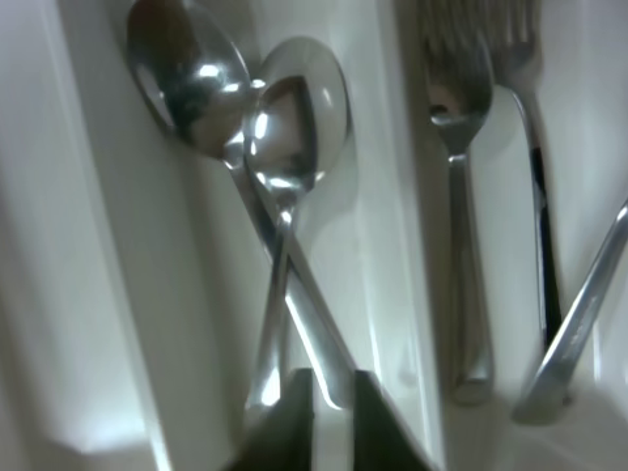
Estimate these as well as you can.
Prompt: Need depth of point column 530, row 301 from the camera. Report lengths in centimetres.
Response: I'd say 19.1 centimetres.

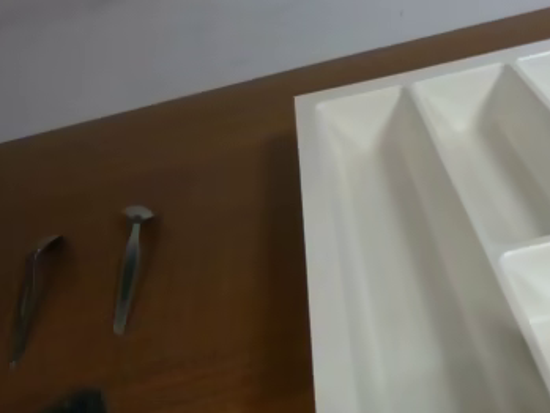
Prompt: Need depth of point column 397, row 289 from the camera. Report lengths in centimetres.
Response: I'd say 31.4 centimetres.

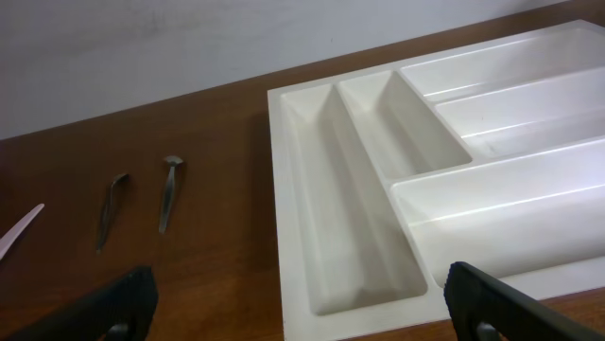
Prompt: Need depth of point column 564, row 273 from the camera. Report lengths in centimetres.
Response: I'd say 20.6 centimetres.

